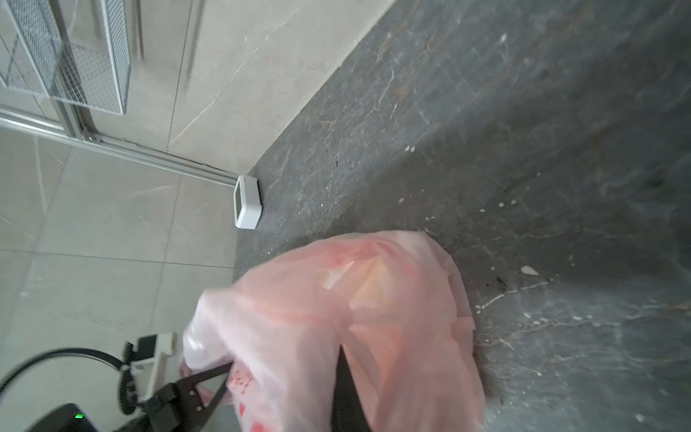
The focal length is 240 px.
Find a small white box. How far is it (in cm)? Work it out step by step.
Location: (248, 206)
Edge pixels: (246, 175), (249, 229)
Span in the image = sqrt((249 - 246)^2 + (229 - 175)^2) = 54 px
True span: about 13.6 cm
Distance = focal length * true span / span in the image = 240 * 13.6 / 54 = 60.4 cm
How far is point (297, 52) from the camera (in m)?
0.428
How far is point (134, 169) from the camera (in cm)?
70.4
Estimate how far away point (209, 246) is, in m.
0.781
